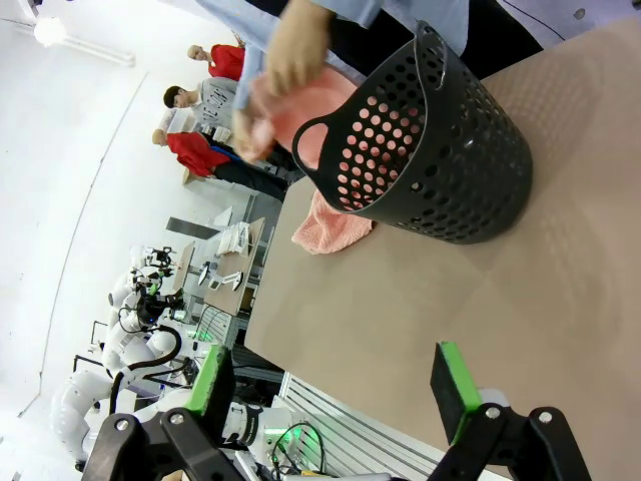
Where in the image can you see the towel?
(321, 214)

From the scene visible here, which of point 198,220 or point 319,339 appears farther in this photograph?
point 198,220

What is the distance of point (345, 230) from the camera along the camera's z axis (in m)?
0.828

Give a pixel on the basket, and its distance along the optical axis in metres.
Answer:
(431,150), 0.319 metres

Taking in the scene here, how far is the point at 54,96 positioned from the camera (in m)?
2.813

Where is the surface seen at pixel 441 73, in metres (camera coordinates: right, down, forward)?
(0.115, -0.168, 0.310)

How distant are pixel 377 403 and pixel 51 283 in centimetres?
348.1

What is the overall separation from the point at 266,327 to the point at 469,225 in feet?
2.540

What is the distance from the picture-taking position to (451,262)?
509mm

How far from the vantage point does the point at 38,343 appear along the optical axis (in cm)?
264.0

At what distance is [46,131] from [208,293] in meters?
2.463

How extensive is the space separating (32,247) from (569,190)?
12.677 ft

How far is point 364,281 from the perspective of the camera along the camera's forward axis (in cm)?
69.4

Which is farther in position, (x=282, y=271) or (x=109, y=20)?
(x=109, y=20)

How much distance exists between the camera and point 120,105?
125.34 inches

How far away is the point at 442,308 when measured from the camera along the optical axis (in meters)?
0.495

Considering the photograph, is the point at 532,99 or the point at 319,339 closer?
the point at 532,99

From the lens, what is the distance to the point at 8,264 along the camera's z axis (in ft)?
8.355

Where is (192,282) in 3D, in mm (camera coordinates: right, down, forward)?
(-1193, 317, 3188)
